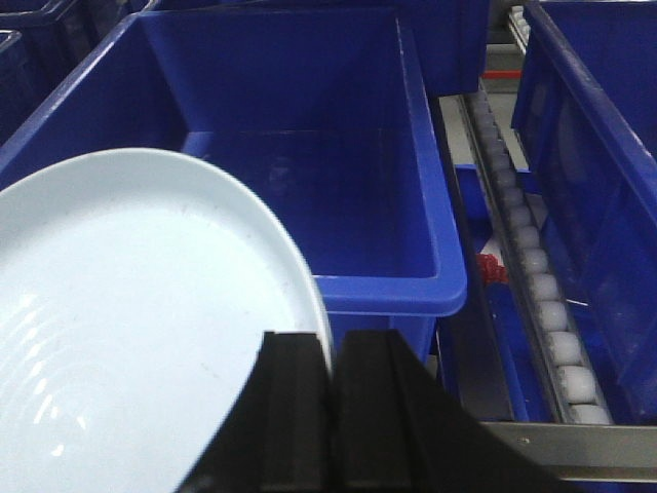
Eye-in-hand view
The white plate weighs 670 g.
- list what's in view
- A round white plate, dark gripper jaws, several blue bins, a track of white rollers, metal rails and a small red item.
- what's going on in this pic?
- A dark gripper is at the edge of a round white plate, with blue bins and a roller track behind it.
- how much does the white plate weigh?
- The white plate weighs 670 g.
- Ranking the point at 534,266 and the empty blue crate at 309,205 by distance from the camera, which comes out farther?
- the empty blue crate
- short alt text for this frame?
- White plate above blue bins
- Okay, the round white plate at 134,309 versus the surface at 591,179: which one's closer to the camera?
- the round white plate at 134,309
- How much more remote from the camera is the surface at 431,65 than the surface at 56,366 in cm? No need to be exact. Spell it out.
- fifty-six centimetres
